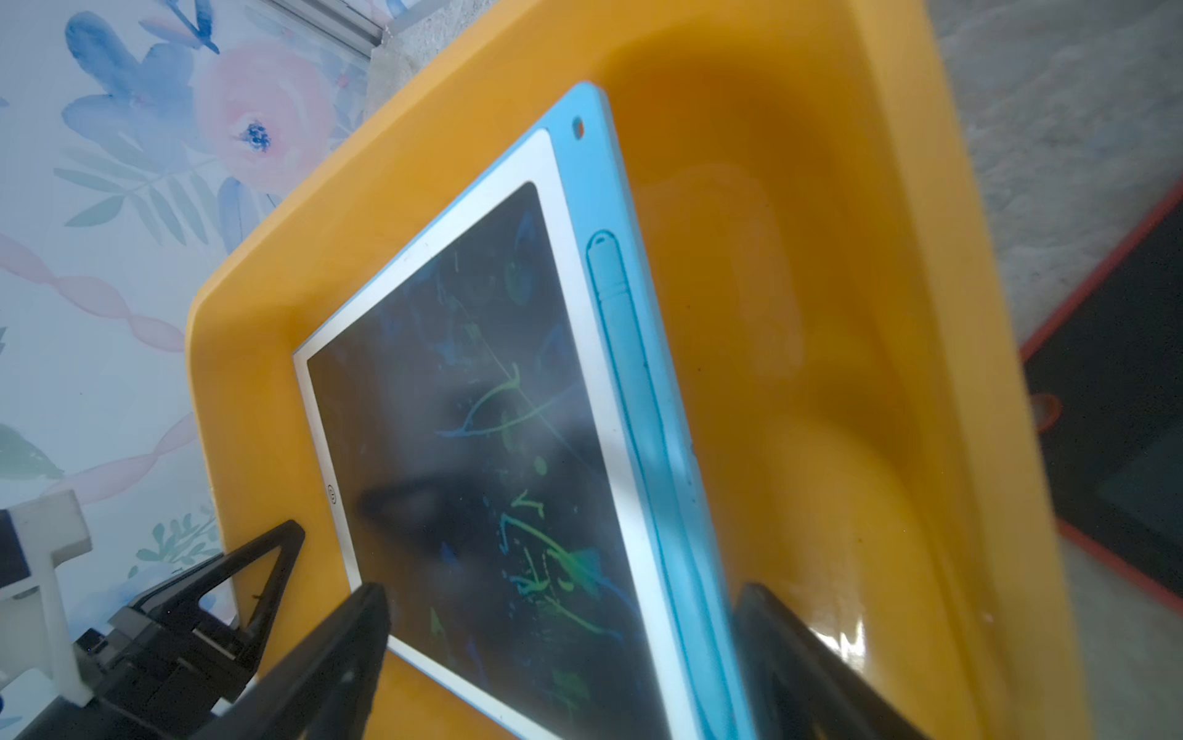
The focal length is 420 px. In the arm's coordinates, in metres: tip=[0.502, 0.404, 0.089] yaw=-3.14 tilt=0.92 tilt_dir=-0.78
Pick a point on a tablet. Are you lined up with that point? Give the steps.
Tablet: pixel (490, 386)
Going straight down, the gripper lands at: (633, 577)
Error right in the picture ≈ -0.052 m
Error up in the picture ≈ 0.050 m
Picture right, in the arm's axes = (cos(yaw), sin(yaw)) = (cos(-3.14), sin(-3.14)) = (-1.000, -0.002)
Picture up, in the arm's axes = (-sin(yaw), cos(yaw)) = (0.002, -1.000)
Move = error right × picture right + error up × picture up = -0.052 × (-1.000, -0.002) + 0.050 × (0.002, -1.000) = (0.052, -0.050) m
New position = tip + move = (0.502, 0.404) + (0.052, -0.050) = (0.554, 0.354) m
Length of the move = √(0.052² + (-0.050)²) = 0.072 m
Lined up (within 0.02 m)? 0.072 ≥ 0.02, so no
